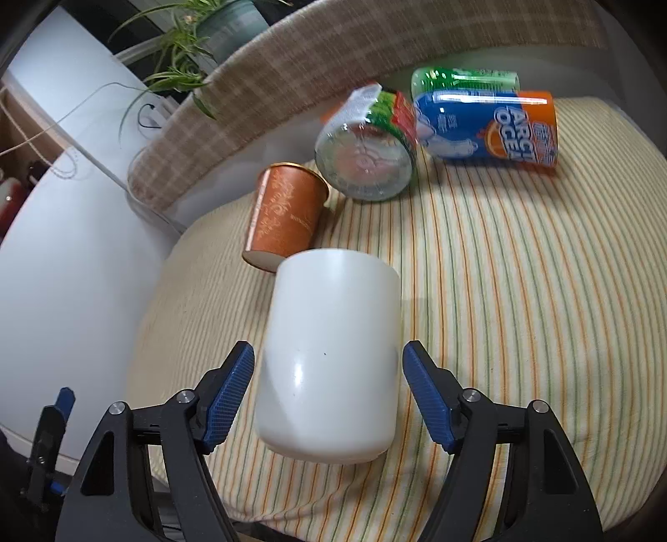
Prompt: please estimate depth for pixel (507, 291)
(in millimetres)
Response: 126 mm

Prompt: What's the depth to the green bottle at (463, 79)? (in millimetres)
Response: 163 mm

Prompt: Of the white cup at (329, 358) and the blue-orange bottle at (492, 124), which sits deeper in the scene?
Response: the blue-orange bottle

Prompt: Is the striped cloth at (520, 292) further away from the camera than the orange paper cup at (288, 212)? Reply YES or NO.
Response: NO

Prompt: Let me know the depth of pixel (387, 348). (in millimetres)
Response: 105 mm

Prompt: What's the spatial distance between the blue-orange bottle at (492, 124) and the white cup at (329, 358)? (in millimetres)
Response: 188 mm

